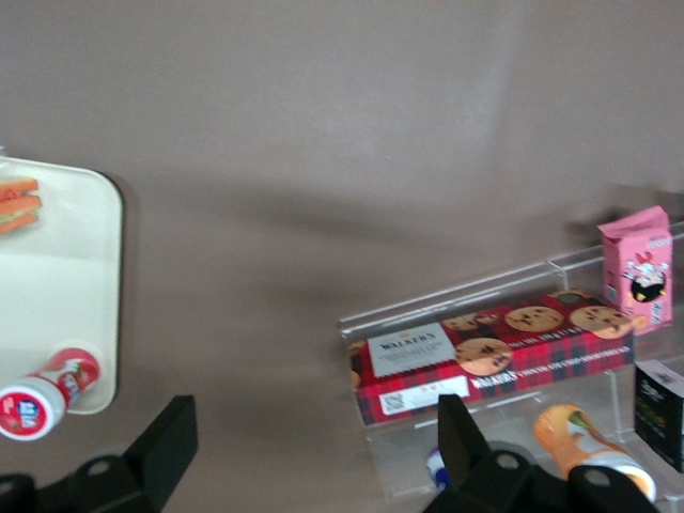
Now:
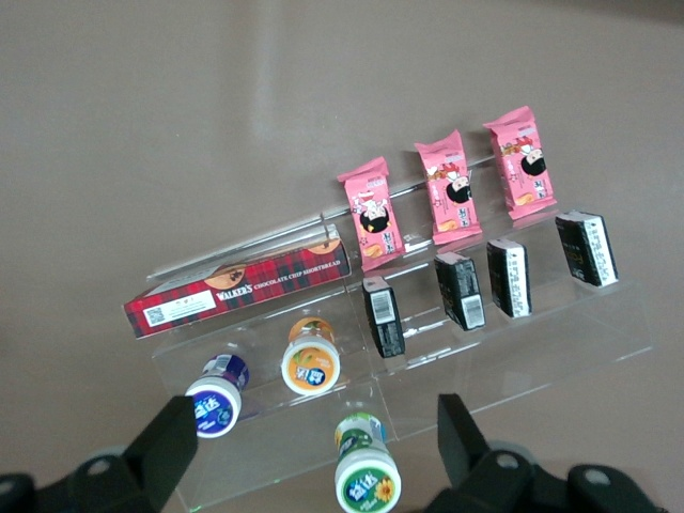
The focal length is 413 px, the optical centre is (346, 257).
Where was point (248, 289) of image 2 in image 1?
[512, 376]
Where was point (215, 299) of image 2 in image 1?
[469, 387]
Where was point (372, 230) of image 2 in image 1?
[642, 299]
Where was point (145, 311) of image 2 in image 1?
[382, 397]
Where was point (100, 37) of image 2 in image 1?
[305, 29]
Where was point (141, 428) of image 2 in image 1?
[305, 487]
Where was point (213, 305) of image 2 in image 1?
[465, 393]
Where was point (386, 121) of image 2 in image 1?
[644, 153]
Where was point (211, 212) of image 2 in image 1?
[417, 253]
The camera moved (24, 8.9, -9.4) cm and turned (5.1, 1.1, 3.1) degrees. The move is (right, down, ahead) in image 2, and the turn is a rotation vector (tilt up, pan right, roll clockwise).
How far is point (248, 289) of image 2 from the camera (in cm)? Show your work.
In image 1: (512, 376)
Lens distortion: small
Corrected for the turn = (512, 376) rotated by (-5.1, -1.1, -3.1) degrees = (515, 407)
Shift in x = 515 - 248 = 267 px
Pixels from centre = 515 - 346 = 169 px
Depth = (focal length * move right - pixels from centre * move ahead) / shift = (413 * 24 - 169 * (-9.4)) / 267 = (9912 - (-1588.6)) / 267 = 11500.6 / 267 = 43.1 cm
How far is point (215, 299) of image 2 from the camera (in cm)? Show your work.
In image 1: (469, 387)
Lens distortion: small
Corrected for the turn = (469, 387) rotated by (-5.1, -1.1, -3.1) degrees = (472, 421)
Shift in x = 472 - 215 = 257 px
Pixels from centre = 472 - 346 = 126 px
Depth = (focal length * move right - pixels from centre * move ahead) / shift = (413 * 24 - 126 * (-9.4)) / 257 = (9912 - (-1184.4)) / 257 = 11096.4 / 257 = 43.2 cm
